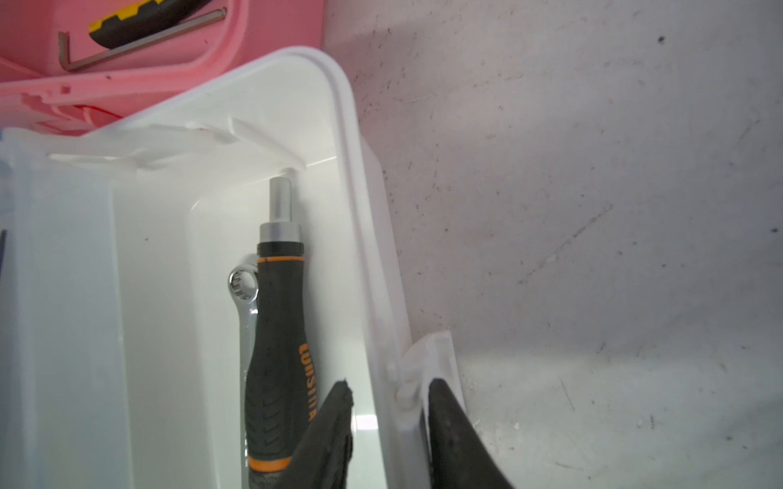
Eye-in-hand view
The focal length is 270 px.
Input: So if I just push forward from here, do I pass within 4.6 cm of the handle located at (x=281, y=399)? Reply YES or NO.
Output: NO
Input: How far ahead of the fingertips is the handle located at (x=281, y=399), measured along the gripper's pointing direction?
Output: 1.0 in
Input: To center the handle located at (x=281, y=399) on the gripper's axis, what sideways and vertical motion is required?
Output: left by 2.1 in, down by 1.6 in
